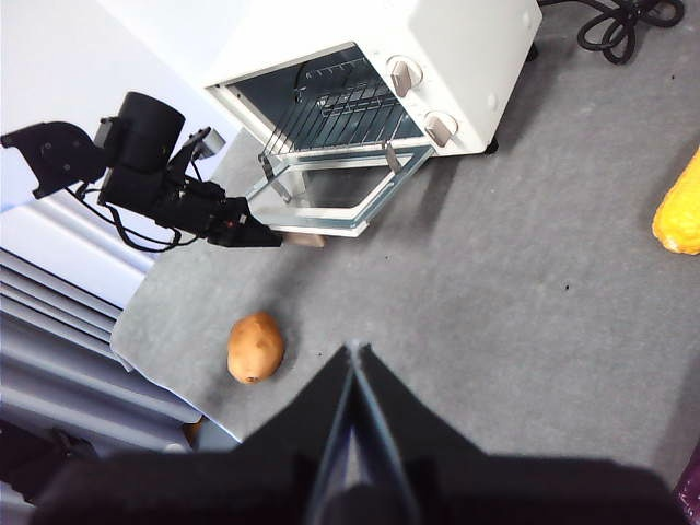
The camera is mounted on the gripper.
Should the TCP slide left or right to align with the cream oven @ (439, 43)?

Right.

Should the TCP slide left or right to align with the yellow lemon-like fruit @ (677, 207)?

Right.

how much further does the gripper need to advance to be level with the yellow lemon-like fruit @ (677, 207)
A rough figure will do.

24 centimetres.

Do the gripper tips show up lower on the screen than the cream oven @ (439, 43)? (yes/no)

Yes.

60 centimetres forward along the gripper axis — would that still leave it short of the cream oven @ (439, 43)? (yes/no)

No.

